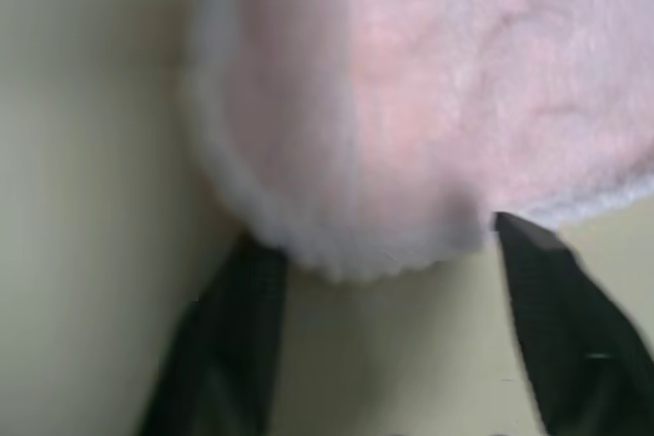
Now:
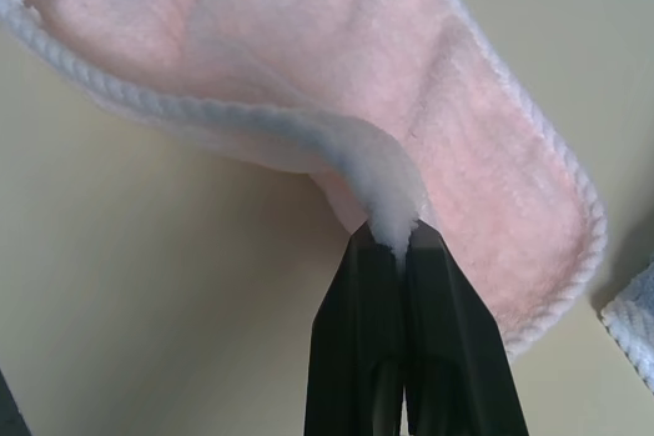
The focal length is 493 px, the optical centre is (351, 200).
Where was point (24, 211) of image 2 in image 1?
out of view
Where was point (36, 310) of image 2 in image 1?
out of view
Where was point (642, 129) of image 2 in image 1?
out of view
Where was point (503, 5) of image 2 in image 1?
out of view
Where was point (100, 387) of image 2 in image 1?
out of view
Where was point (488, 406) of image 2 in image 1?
on the gripper
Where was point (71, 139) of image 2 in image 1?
out of view
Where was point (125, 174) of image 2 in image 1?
out of view
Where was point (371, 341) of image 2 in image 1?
on the gripper
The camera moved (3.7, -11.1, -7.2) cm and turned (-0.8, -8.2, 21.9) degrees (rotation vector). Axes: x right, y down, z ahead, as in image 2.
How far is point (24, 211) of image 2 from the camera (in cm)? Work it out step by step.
Same point in image 1: out of view, so can't triangulate
Estimated depth ≈ 22.9 cm
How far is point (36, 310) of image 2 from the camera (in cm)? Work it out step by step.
Same point in image 1: out of view, so can't triangulate
Estimated depth ≈ 21.6 cm
